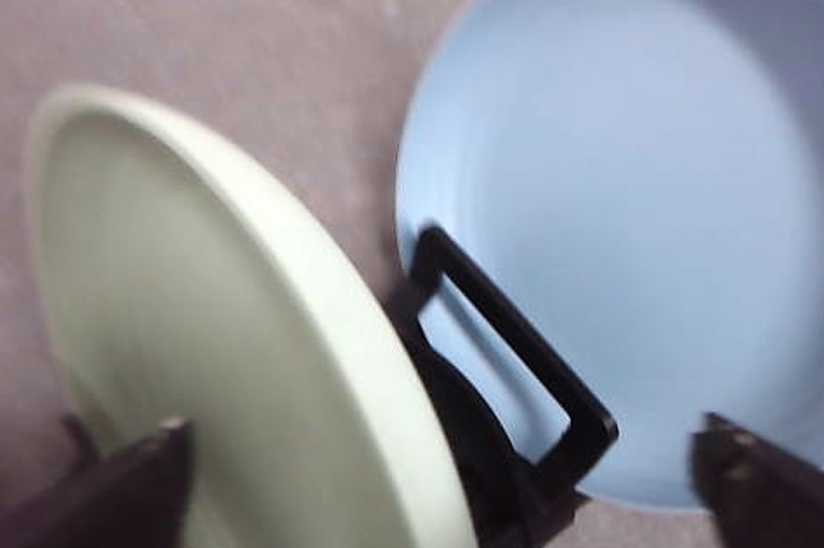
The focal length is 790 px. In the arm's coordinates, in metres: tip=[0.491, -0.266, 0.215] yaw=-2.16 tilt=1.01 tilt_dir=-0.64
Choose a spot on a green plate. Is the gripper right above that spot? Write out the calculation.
Green plate: pixel (252, 389)
Spot straight below the gripper: (441, 524)
Offset right in the picture ≈ -0.043 m
Offset up in the picture ≈ 0.041 m
Picture right, in the arm's axes = (cos(yaw), sin(yaw)) = (cos(-2.16), sin(-2.16)) = (-0.556, -0.831)
Picture up, in the arm's axes = (-sin(yaw), cos(yaw)) = (0.831, -0.556)
Move = offset right × picture right + offset up × picture up = -0.043 × (-0.556, -0.831) + 0.041 × (0.831, -0.556) = (0.058, 0.013) m
Goal = tip + move = (0.491, -0.266) + (0.058, 0.013) = (0.549, -0.253) m
Distance to move = √(0.058² + 0.013²) = 0.059 m
Lined up (within 0.02 m)? 0.059 ≥ 0.02, so no
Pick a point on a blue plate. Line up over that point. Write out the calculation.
Blue plate: pixel (694, 198)
Spot straight below the gripper: (441, 524)
Offset right in the picture ≈ 0.094 m
Offset up in the picture ≈ 0.144 m
Picture right, in the arm's axes = (cos(yaw), sin(yaw)) = (cos(-2.16), sin(-2.16)) = (-0.556, -0.831)
Picture up, in the arm's axes = (-sin(yaw), cos(yaw)) = (0.831, -0.556)
Move = offset right × picture right + offset up × picture up = 0.094 × (-0.556, -0.831) + 0.144 × (0.831, -0.556) = (0.067, -0.158) m
Goal = tip + move = (0.491, -0.266) + (0.067, -0.158) = (0.558, -0.424) m
Distance to move = √(0.067² + (-0.158)²) = 0.172 m
Lined up already (within 0.02 m)? 0.172 ≥ 0.02, so no
